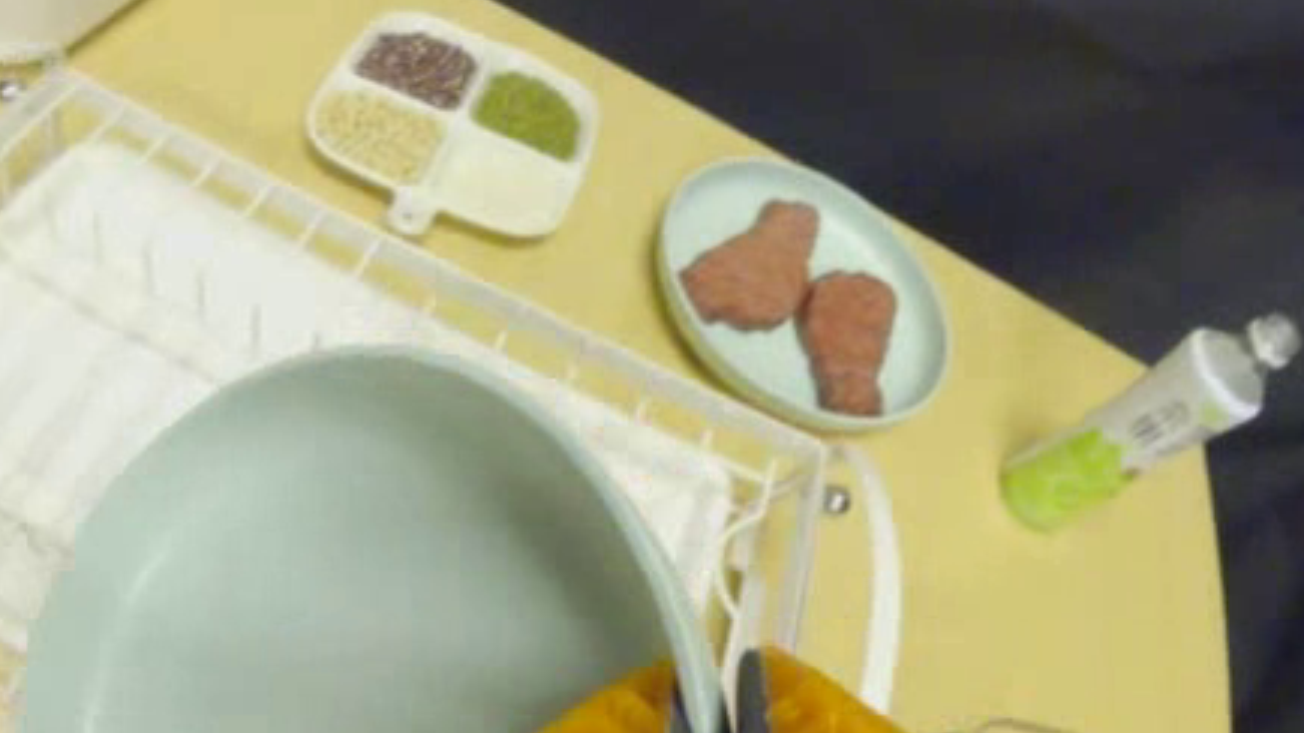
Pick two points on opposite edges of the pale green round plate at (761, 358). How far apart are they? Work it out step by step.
Physical size ≈ 21.9 cm
Edges: (664, 213), (943, 380)
Apparent size = √((943 - 664)² + (380 - 213)²) = 325 px
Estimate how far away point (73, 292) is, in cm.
37.6
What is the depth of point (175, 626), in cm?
19.0
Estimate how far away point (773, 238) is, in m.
0.632
